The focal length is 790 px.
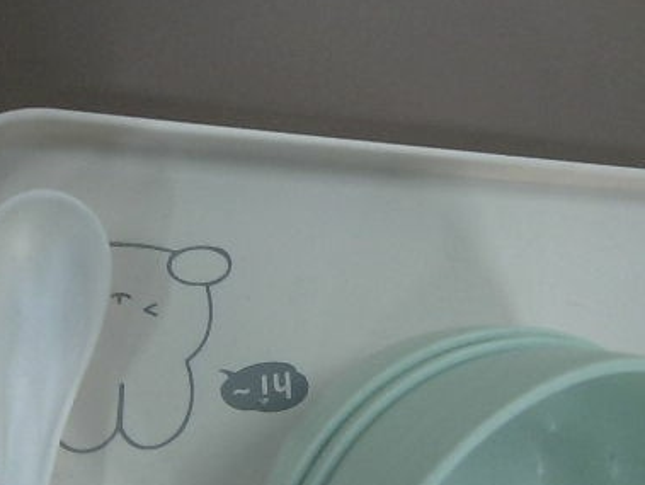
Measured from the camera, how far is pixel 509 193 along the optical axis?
269 millimetres

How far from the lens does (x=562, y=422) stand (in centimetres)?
25.0

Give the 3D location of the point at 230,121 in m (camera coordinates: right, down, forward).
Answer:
(-0.028, -0.037, 0.237)

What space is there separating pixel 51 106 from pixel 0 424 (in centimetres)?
8.9

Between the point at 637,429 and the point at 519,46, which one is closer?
the point at 637,429

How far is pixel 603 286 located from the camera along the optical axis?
0.937 feet

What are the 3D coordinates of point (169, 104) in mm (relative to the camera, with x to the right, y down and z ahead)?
(-45, -41, 231)

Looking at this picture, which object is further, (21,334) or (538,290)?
(538,290)

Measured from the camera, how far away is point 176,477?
9.55 inches

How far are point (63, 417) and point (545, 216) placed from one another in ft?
0.554

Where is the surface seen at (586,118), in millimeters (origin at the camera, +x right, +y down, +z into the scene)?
(92, -43, 278)

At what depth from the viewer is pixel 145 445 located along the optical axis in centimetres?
23.8

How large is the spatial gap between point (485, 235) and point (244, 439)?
0.104 m

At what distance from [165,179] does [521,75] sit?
125 mm

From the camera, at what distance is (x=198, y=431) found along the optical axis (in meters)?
0.243

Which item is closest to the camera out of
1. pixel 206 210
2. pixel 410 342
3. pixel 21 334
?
pixel 21 334

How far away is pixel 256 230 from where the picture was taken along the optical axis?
0.794 ft

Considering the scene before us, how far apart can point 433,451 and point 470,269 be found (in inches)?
3.86

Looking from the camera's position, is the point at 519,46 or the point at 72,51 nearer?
the point at 72,51

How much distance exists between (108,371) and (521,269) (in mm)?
141

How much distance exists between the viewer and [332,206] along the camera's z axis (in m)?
0.249

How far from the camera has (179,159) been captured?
231mm

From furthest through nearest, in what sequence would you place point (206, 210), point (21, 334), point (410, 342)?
point (410, 342)
point (206, 210)
point (21, 334)
